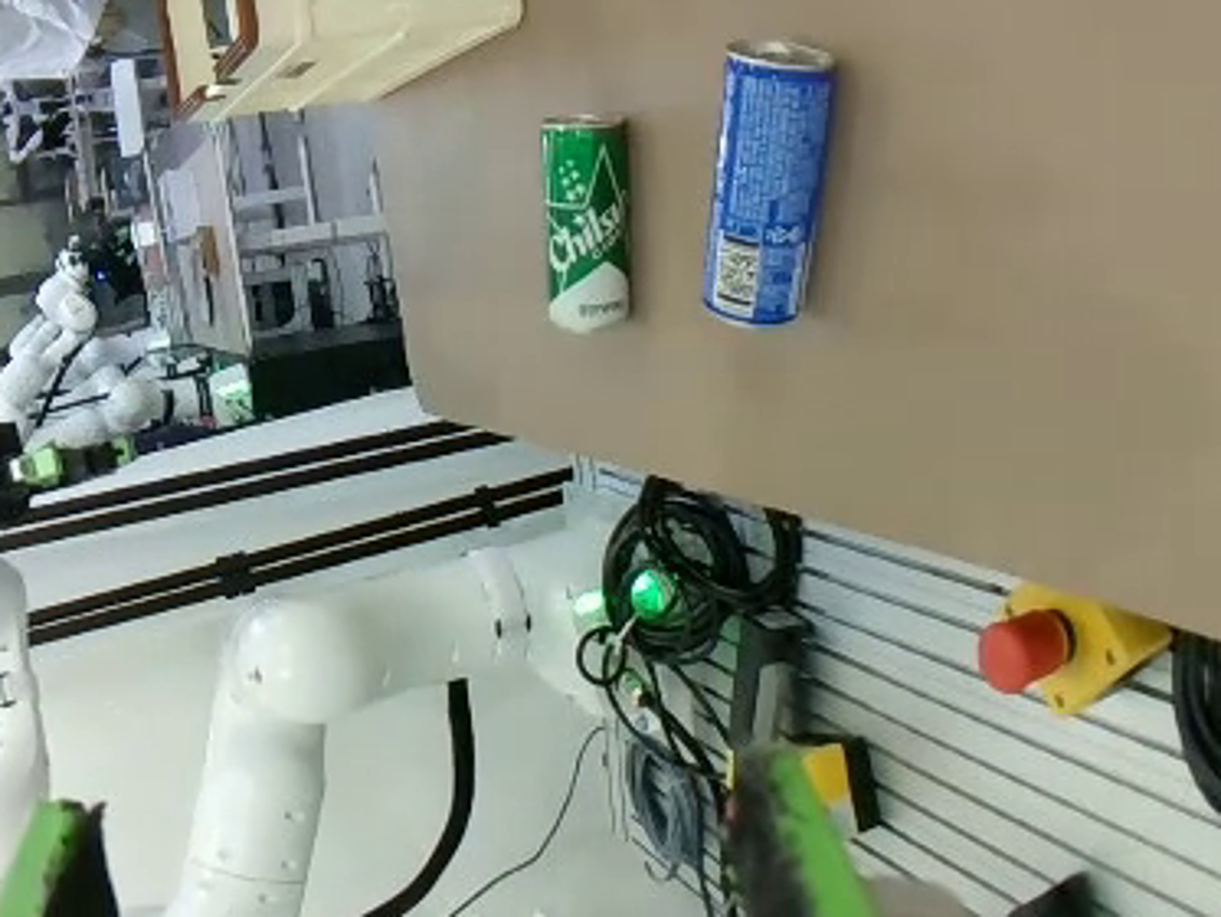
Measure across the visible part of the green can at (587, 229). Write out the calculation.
Physical size ~ 13.5 cm
Edges: (583, 115), (592, 328)
Size in pixels = sqrt((592 - 583)**2 + (328 - 115)**2) = 213 px
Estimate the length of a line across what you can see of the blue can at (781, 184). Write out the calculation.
Physical size ~ 5.0 cm
Edges: (714, 178), (819, 188)
Size in pixels = sqrt((819 - 714)**2 + (188 - 178)**2) = 105 px
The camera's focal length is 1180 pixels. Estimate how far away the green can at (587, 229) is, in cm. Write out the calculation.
Distance = focal length * physical size / size in pixels = 1180 * 13.5 / 213 = 74.8 cm
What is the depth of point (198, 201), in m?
3.46
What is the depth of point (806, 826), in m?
0.12
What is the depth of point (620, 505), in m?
1.10
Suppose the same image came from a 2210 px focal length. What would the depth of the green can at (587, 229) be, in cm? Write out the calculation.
Distance = focal length * physical size / size in pixels = 2210 * 13.5 / 213 = 140.1 cm
